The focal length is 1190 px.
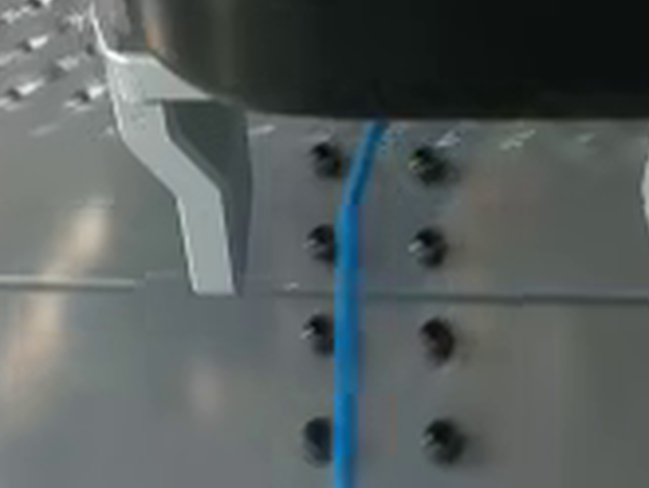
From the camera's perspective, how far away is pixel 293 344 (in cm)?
31.6

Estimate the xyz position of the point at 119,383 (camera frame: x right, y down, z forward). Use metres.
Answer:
(-0.052, 0.035, 0.307)

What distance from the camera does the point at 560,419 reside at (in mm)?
306

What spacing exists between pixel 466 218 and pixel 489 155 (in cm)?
2.6

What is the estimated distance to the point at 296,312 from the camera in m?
0.32

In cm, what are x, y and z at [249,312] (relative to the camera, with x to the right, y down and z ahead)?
(-2.0, 1.8, 32.2)

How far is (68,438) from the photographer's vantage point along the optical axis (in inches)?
11.70

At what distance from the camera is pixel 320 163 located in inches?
13.78

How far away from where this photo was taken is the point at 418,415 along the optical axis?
1.002 feet

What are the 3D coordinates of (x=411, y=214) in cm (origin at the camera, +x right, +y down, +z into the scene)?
(2.5, -0.9, 34.3)

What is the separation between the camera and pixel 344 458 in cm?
29.7

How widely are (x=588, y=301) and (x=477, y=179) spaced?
0.166 ft

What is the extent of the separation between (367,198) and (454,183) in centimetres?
2.7

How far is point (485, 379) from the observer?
0.31 meters

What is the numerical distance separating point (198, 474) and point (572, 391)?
98 millimetres

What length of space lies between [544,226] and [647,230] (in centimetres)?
3.0

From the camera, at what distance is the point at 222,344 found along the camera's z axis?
31.5cm
